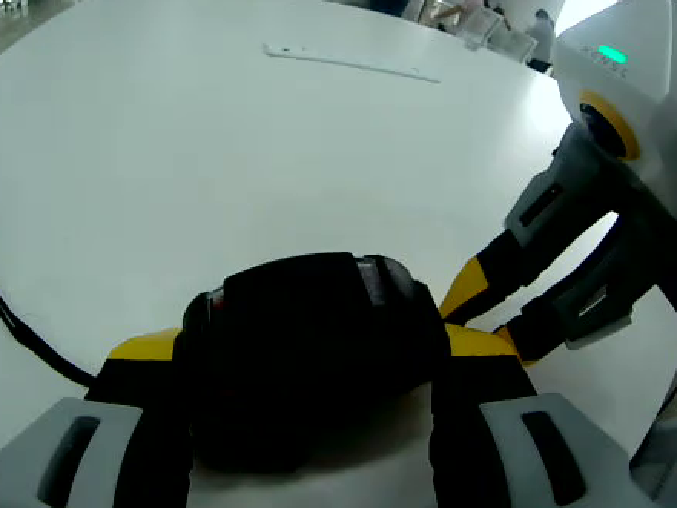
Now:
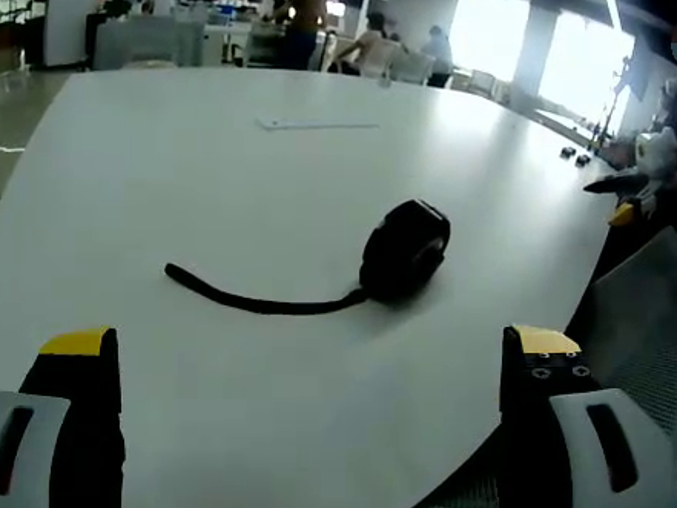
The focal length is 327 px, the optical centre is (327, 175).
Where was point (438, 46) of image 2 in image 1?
[542, 31]
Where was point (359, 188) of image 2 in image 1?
[353, 159]
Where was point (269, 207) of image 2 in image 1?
[167, 161]
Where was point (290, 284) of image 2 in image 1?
[88, 310]
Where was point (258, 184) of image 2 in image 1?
[185, 123]
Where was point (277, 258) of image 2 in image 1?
[103, 253]
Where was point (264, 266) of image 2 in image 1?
[78, 260]
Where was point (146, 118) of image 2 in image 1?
[134, 30]
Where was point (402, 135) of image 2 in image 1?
[470, 102]
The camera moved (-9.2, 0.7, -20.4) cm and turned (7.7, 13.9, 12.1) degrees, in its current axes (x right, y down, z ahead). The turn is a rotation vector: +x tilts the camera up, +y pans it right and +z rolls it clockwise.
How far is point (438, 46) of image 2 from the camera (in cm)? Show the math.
Match in image 1: (542, 31)
Lens distortion: too large to triangulate
Depth ≈ 419.4 cm
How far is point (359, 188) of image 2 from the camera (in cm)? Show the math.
Match in image 1: (353, 159)
Lens distortion: small
Without the rotation = (353, 159) rotated by (-7.7, -13.9, -12.1) degrees = (274, 206)
Parallax in x = 274 - 359 = -85 px
Pixels from centre = 274 - 327 = -53 px
Depth = (focal length * move right - pixels from centre * move ahead) / parallax = (327 * (-9.2) - (-53) * (-20.4)) / (-85) = (-3008.4 - 1081.2) / (-85) = -4089.6 / (-85) = 48.1 cm
